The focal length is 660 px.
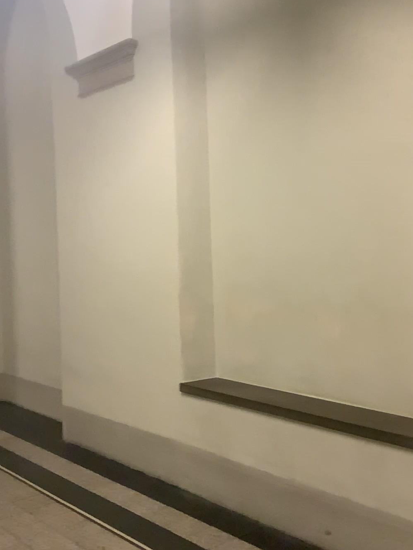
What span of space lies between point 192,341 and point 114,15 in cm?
244

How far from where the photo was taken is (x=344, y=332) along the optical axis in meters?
3.63

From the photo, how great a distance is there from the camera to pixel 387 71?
3287mm

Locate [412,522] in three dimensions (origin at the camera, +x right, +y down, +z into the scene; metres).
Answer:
(0.95, 1.14, 3.06)

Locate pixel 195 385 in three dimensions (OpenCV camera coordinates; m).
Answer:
(-0.07, 0.71, 4.28)

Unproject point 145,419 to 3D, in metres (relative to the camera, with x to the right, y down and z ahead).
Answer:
(-0.43, 1.02, 4.73)

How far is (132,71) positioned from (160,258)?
4.41 ft

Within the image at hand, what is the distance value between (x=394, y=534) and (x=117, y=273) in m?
2.65

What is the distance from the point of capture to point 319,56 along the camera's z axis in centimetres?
363

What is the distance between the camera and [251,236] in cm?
416

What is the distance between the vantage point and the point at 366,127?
342 cm

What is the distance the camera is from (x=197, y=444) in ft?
14.1

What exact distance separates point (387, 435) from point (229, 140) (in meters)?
2.11

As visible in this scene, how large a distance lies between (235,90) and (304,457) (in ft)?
7.47

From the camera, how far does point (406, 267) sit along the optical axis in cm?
326

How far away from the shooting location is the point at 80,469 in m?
4.78

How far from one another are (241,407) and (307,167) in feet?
4.75

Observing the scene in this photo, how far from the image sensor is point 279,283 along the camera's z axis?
399cm
